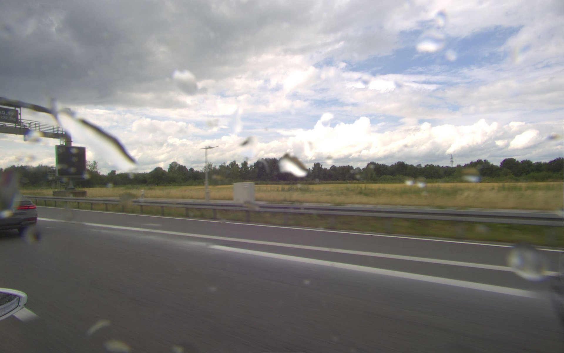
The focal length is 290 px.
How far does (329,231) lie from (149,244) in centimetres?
556

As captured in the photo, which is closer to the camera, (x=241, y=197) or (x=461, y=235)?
(x=461, y=235)

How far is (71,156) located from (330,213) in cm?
3050

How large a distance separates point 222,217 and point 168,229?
421 centimetres

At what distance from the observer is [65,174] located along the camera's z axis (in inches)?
1153

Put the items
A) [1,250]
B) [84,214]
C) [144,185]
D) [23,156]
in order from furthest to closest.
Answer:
[144,185], [23,156], [84,214], [1,250]

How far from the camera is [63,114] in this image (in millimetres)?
29558

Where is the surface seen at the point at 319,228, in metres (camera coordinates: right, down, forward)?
(1.39, 1.69, 10.90)

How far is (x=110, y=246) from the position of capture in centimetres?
730

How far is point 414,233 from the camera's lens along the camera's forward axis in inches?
371

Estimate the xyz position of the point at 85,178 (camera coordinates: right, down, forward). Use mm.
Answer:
(-21164, -383, 30927)

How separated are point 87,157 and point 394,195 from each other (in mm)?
33816

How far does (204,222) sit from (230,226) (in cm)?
201

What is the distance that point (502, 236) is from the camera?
9.46 metres

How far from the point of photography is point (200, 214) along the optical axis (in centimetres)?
1493

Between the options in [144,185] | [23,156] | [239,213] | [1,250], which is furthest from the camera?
[144,185]

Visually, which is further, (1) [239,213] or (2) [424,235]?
(1) [239,213]

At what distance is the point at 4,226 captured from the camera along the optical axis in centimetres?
782

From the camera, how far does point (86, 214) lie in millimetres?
16123

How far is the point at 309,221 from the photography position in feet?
38.1

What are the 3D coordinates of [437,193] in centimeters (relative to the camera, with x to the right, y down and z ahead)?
(1637, 117, 3044)

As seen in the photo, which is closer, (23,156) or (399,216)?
(399,216)

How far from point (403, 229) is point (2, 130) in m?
34.0
